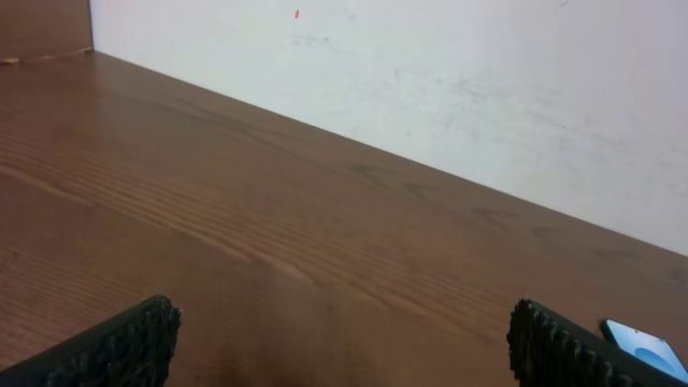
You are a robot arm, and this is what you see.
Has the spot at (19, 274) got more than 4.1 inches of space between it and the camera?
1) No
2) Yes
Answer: 2
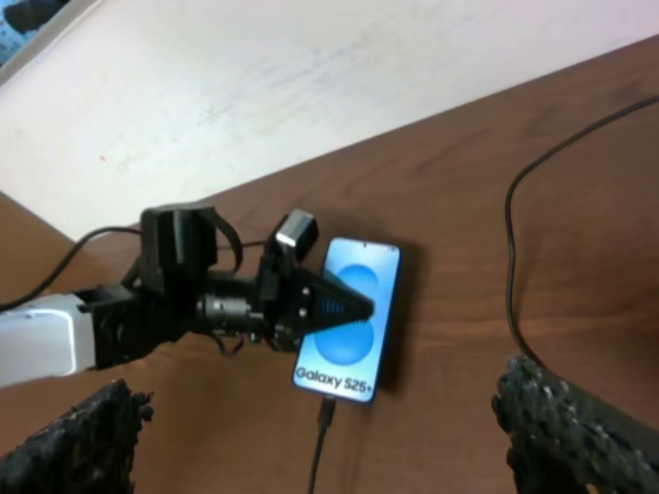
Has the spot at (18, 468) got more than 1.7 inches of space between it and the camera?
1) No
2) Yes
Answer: 2
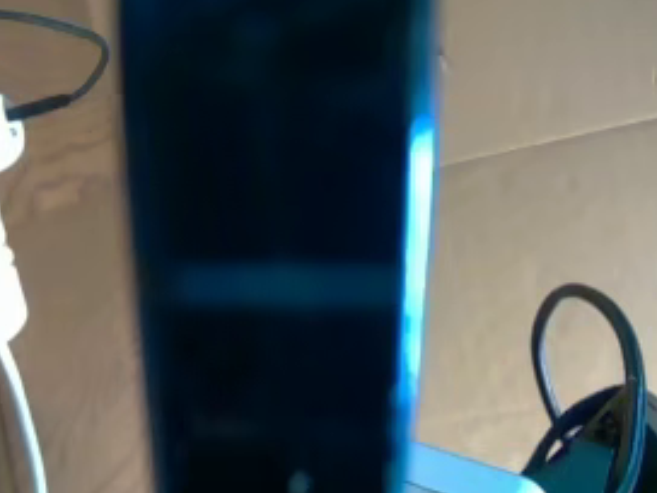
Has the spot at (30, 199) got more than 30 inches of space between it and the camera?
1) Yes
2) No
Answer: 2
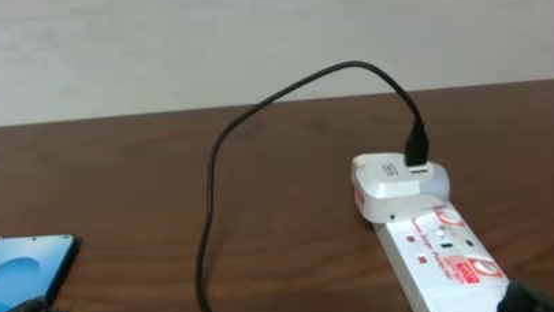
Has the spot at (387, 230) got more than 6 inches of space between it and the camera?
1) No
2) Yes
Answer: 2
